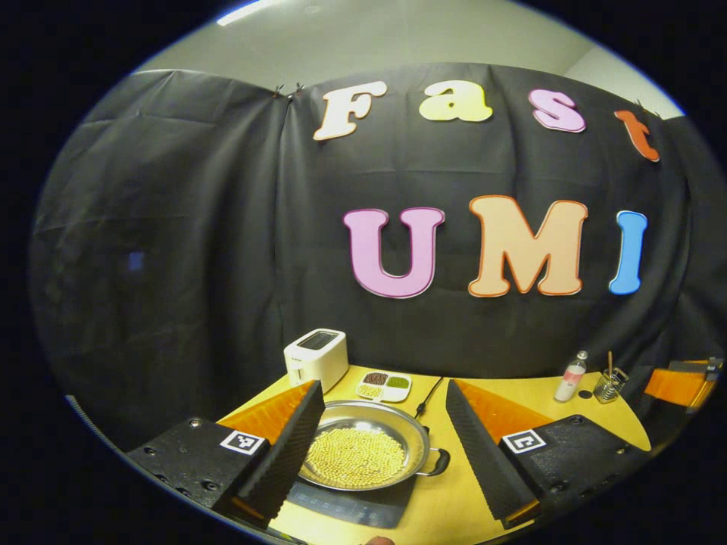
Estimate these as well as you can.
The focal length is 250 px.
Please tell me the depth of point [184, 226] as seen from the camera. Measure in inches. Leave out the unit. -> 23.2
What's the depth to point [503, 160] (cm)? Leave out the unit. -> 51.2
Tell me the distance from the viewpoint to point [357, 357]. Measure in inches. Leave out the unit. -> 30.8
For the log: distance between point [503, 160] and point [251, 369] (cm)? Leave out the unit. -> 117.1
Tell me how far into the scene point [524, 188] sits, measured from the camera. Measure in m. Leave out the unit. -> 0.503
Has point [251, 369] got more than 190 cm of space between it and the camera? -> no
